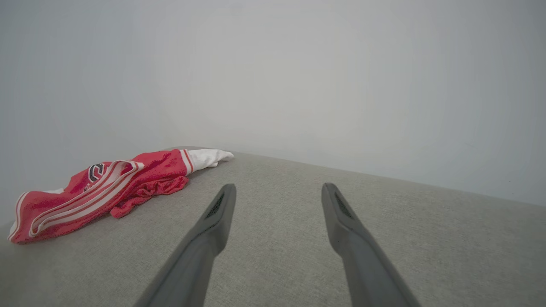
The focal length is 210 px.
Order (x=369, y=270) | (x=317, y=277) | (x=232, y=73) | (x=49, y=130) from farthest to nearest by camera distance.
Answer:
1. (x=49, y=130)
2. (x=232, y=73)
3. (x=317, y=277)
4. (x=369, y=270)

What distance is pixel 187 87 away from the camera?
0.635m

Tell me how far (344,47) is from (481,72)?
0.768 feet

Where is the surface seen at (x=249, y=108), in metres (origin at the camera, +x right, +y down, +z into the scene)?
(-0.062, -0.118, 0.571)

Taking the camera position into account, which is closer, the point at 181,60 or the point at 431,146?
the point at 431,146

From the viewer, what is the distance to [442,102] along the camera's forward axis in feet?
1.254

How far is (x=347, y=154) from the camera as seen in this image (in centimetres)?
50.5

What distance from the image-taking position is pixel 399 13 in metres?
0.357

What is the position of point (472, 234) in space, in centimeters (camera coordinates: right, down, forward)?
(22.1, 9.1, 22.5)

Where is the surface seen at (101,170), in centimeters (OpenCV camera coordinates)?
(-30.8, 3.3, 37.1)

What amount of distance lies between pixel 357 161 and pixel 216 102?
0.417 m

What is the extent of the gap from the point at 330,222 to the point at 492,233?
26.9 centimetres

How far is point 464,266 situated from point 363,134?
315mm

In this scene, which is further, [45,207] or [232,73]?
[232,73]

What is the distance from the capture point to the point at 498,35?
31.3 cm

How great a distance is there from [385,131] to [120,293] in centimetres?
49.8

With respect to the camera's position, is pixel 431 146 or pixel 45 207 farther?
pixel 431 146

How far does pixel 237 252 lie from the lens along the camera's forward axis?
0.760 feet

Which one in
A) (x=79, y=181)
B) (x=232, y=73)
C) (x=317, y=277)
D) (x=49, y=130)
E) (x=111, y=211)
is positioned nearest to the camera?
(x=317, y=277)

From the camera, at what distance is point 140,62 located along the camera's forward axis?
0.673 meters

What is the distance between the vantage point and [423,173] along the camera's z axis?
44.8 cm

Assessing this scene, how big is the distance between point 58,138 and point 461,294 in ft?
3.741

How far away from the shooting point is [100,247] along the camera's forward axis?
0.262 metres
